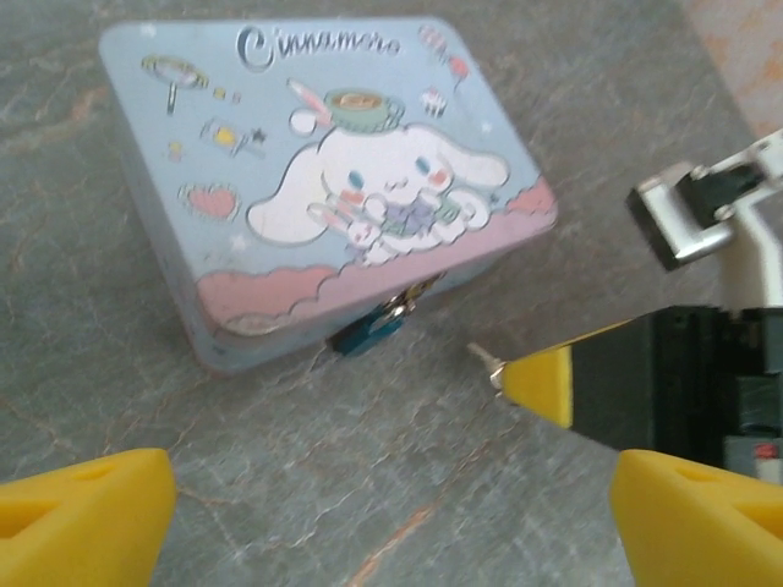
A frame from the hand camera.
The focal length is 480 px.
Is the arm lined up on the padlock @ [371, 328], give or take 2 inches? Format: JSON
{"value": true}
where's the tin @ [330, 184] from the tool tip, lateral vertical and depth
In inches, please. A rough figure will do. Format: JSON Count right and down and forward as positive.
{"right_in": -1, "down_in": -1, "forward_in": 5}
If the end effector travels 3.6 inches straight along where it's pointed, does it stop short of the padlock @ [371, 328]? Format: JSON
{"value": true}
